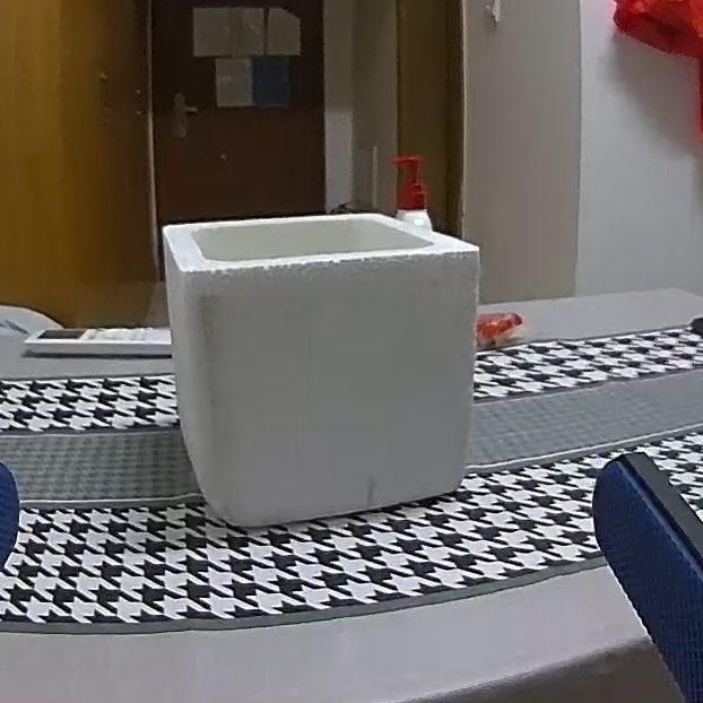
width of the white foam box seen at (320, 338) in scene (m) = 0.175
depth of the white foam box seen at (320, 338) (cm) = 38.3
